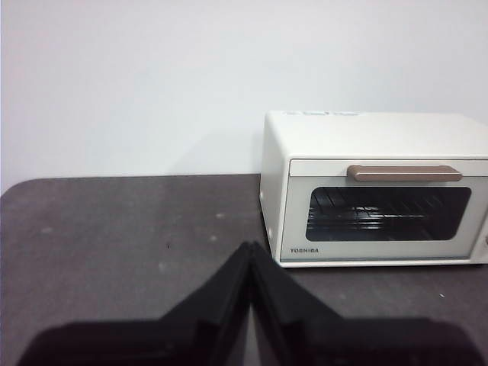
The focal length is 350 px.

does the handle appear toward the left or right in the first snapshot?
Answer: right
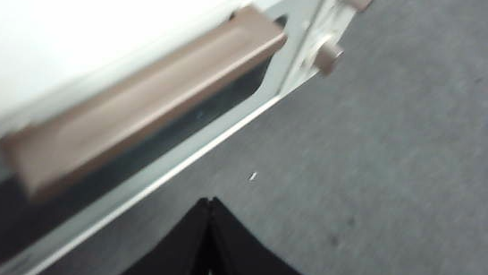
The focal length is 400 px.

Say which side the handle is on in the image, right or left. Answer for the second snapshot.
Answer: left
